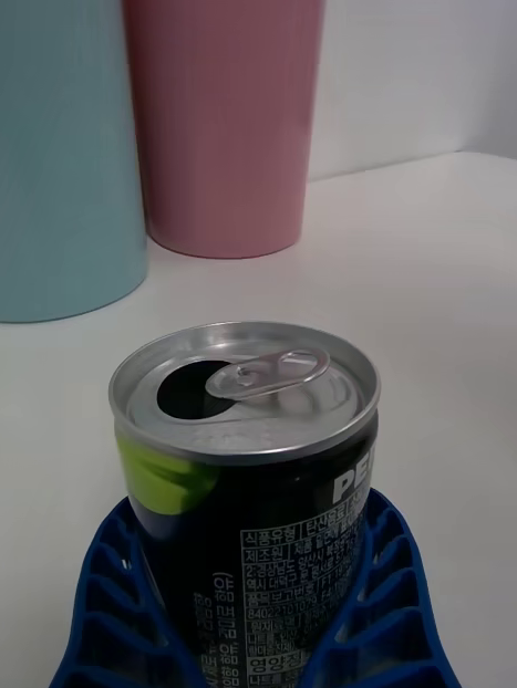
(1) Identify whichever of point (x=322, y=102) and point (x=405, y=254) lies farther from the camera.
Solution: point (x=322, y=102)
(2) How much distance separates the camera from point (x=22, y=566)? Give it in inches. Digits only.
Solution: 6.2
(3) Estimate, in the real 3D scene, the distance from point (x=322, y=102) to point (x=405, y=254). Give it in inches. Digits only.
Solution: 10.5
